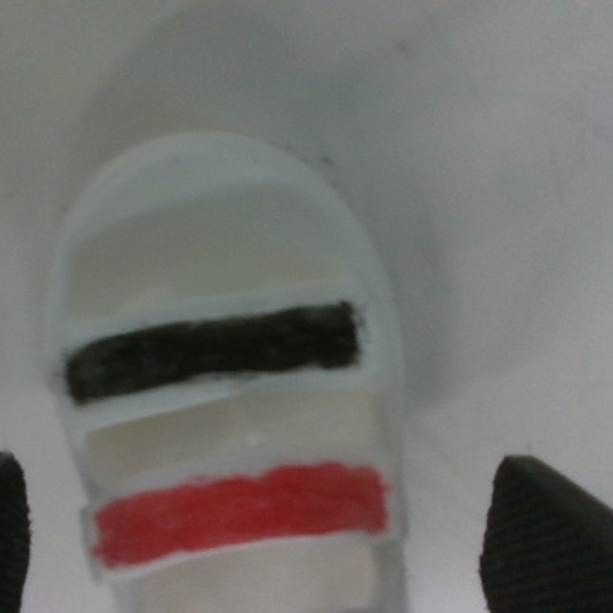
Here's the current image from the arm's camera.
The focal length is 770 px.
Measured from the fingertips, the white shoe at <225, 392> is 0.02 meters away.
